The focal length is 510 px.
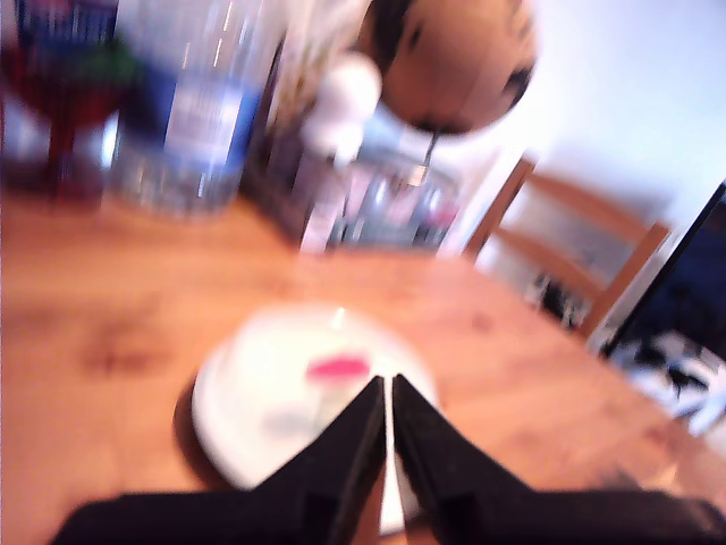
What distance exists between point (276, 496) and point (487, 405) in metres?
0.491

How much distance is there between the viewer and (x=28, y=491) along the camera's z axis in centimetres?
28.4

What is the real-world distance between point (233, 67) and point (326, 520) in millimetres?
584

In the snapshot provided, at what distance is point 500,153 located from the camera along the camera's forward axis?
113.9 cm

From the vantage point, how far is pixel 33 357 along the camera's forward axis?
0.367 metres

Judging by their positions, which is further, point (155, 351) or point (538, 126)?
point (538, 126)

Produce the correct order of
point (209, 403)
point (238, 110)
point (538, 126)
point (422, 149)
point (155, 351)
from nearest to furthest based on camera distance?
point (209, 403), point (155, 351), point (238, 110), point (422, 149), point (538, 126)

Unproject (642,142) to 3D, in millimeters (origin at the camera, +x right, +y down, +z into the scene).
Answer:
(732, -384, 1414)

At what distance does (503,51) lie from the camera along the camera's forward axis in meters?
0.635

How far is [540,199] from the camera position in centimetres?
108.3

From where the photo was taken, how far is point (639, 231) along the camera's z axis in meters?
0.956

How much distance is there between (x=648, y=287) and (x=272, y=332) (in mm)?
1117

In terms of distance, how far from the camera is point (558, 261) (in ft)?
3.421

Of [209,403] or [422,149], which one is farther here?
[422,149]

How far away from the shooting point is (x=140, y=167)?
0.599 meters

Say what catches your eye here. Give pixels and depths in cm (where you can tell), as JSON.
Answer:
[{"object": "covered plate", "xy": [228, 420], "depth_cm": 36.5}, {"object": "wooden chair", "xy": [567, 256]}]

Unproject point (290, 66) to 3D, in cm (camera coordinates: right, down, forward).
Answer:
(-10.8, -27.8, 66.0)

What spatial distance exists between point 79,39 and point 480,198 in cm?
86.4
